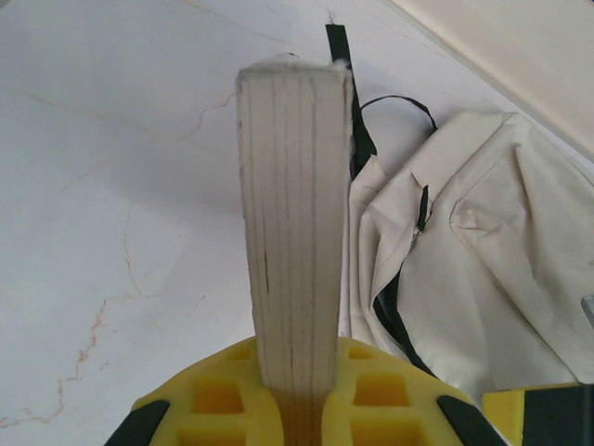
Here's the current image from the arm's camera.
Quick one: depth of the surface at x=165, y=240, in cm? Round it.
About 30 cm from the camera.

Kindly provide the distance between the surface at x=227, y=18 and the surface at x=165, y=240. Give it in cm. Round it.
About 25 cm.

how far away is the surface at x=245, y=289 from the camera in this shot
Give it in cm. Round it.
That's 32 cm.

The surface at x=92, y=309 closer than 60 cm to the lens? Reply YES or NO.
YES

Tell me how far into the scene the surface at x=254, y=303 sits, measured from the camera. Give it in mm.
Depth: 63 mm.

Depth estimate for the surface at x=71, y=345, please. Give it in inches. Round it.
The surface at x=71, y=345 sits about 10 in away.

